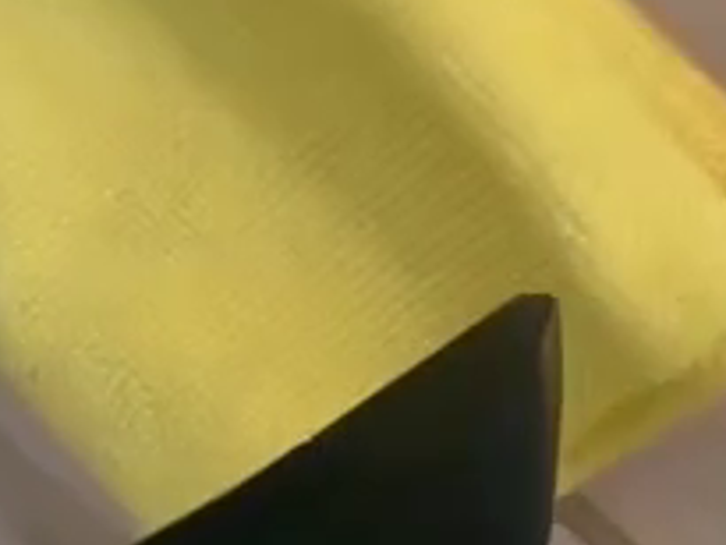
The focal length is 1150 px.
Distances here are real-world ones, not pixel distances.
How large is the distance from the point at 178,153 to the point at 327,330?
3.2 centimetres

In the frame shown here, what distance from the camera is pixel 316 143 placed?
16.5 cm

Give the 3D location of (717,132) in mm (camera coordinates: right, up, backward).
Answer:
(48, 19, -153)

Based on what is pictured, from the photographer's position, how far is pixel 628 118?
151 millimetres

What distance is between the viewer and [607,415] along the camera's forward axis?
15.6 centimetres

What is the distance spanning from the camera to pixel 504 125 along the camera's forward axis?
0.492 feet

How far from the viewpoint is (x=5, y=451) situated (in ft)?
0.63

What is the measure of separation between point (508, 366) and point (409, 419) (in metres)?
0.01

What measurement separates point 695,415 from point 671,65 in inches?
1.99

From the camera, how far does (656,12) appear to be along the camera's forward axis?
156 millimetres

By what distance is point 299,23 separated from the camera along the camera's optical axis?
16.1 cm

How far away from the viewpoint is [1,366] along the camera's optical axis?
18.6cm

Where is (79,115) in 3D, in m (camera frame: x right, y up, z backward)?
(-0.038, 0.023, -0.174)

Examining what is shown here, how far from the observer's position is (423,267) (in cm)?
16.3

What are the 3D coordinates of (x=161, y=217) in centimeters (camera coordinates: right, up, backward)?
(-2.7, 0.8, -17.3)

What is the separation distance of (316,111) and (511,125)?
0.03 m

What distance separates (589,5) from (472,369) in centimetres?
8.3

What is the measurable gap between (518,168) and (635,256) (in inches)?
0.76
